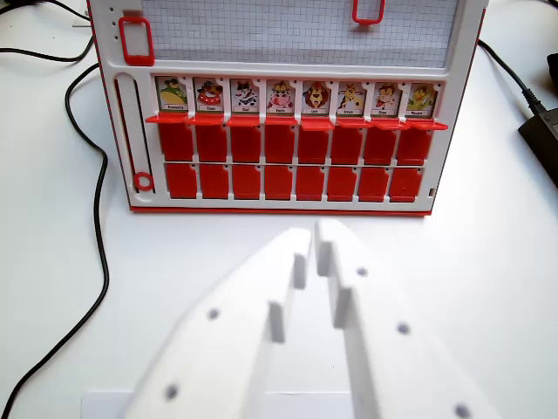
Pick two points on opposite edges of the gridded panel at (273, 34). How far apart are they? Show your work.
Real size ≈ 24.2 cm
Opposite edges: (153, 34), (450, 34)
Size in the image = 450 - 153 = 297 px
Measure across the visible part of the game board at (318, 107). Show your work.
Real size ≈ 30.8 cm
Opposite edges: (109, 107), (459, 107)
Size in the image = 459 - 109 = 350 px
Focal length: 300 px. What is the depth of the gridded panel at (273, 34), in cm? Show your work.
Depth = focal length · real size / size in the image = 300 · 24.2 / 297 = 24.4 cm
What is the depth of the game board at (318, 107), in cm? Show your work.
Depth = focal length · real size / size in the image = 300 · 30.8 / 350 = 26.4 cm
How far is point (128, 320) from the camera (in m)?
0.28
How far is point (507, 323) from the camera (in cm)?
28.7
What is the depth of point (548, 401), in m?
0.26
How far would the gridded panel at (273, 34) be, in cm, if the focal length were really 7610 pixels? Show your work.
Depth = focal length · real size / size in the image = 7610 · 24.2 / 297 = 620.1 cm
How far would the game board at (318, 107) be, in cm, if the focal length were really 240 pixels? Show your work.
Depth = focal length · real size / size in the image = 240 · 30.8 / 350 = 21.1 cm
